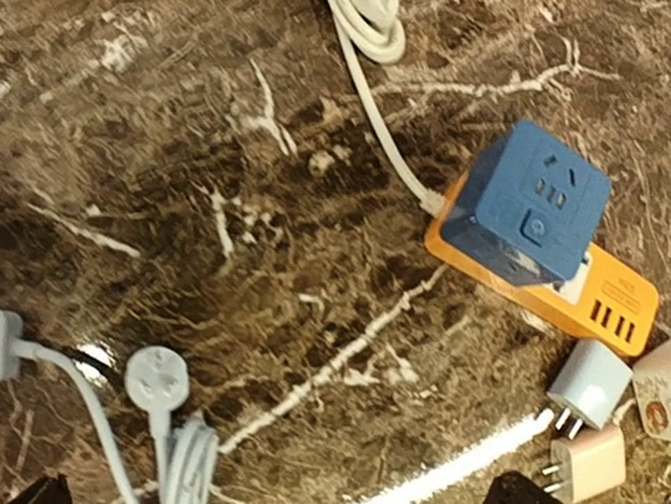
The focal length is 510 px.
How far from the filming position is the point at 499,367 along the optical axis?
29.9 cm

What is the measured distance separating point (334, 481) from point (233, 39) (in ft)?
0.94

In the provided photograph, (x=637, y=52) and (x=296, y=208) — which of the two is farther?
(x=637, y=52)

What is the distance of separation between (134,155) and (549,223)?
240 millimetres

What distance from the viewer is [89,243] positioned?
0.925ft

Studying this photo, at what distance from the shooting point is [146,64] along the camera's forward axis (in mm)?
303

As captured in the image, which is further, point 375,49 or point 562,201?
point 375,49

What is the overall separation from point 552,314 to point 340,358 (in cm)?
13.1

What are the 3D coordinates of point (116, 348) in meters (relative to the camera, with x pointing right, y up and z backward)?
(-0.128, -0.058, -0.275)

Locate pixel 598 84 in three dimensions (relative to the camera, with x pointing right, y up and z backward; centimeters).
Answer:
(20.5, 12.5, -34.1)

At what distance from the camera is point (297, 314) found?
29.0 cm

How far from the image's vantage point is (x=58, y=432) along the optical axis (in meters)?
0.26

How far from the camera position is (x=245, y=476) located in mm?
272

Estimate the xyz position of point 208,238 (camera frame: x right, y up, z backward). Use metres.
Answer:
(-0.075, 0.008, -0.291)

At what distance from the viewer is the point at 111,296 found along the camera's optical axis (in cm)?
27.9

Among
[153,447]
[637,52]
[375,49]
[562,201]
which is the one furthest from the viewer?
[637,52]

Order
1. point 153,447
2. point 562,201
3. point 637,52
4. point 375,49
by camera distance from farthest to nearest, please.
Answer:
point 637,52 → point 375,49 → point 153,447 → point 562,201

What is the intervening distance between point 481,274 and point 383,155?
0.09 metres

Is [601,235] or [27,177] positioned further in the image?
[601,235]

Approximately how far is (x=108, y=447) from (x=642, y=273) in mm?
362

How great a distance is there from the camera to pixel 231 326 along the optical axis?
28.5cm

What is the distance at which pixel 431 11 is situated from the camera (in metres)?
0.33

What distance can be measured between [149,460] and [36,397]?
8.2 cm
